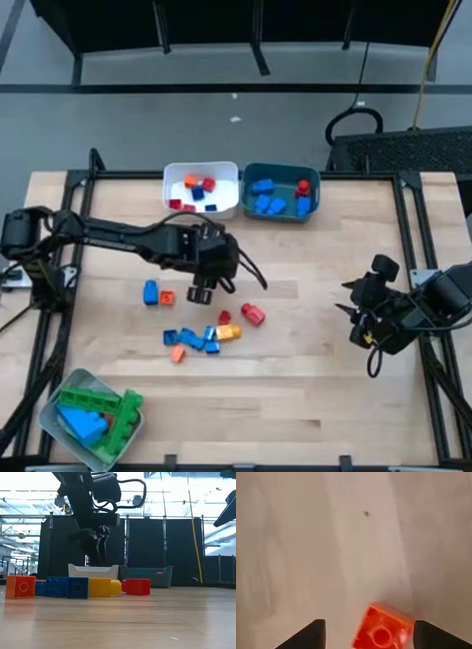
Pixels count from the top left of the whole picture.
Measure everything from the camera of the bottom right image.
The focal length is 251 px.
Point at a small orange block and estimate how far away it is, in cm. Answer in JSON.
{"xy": [382, 635], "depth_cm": 15.7}
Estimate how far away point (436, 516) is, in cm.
16.2
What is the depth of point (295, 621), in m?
0.203
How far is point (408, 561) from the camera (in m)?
0.170
